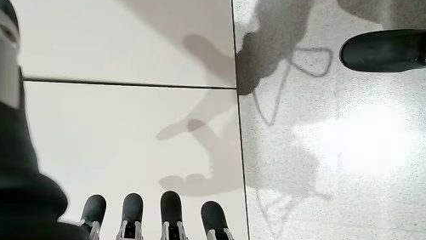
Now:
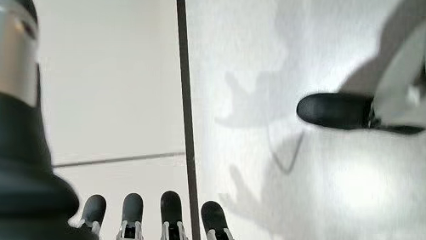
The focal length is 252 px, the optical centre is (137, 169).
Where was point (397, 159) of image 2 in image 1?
out of view
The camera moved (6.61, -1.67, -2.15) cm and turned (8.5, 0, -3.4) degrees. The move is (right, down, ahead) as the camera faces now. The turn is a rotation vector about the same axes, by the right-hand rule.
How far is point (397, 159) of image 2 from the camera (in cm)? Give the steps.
In image 1: out of view, so can't triangulate
Depth by eye ≈ 43.3 cm
